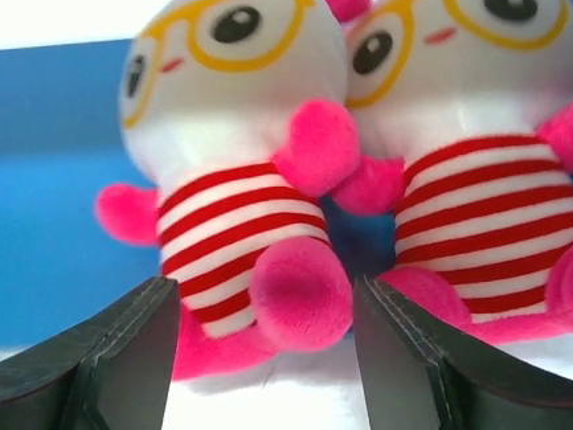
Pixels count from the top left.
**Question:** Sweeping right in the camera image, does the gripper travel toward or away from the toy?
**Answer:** Toward.

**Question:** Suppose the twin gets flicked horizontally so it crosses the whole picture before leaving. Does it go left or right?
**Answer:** Left.

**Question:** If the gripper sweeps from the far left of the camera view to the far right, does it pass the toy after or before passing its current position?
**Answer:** After.

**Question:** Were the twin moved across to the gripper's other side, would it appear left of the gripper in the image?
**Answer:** Yes.

